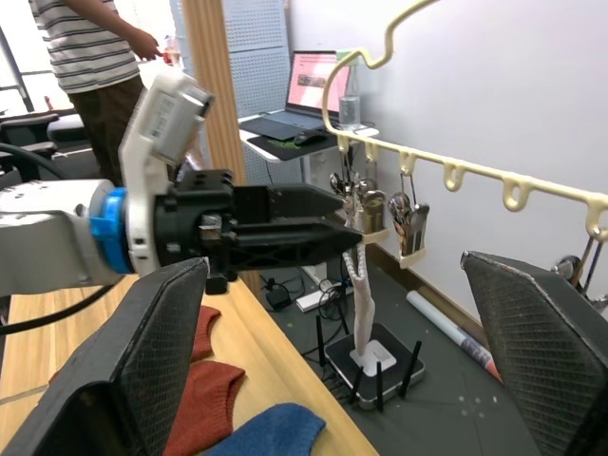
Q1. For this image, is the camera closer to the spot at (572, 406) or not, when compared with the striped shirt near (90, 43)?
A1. yep

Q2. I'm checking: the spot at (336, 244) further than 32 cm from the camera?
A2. nope

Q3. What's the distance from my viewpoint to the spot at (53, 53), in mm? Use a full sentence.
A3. In this image, the depth of the spot at (53, 53) is roughly 1187 mm.

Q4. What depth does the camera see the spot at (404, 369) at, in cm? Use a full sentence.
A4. From the viewpoint of this photo, the spot at (404, 369) is 114 cm away.

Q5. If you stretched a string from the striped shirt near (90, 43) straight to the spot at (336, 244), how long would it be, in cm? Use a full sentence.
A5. The spot at (336, 244) lies at a distance from the striped shirt near (90, 43) of about 136 cm.

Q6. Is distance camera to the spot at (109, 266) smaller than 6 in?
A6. nope

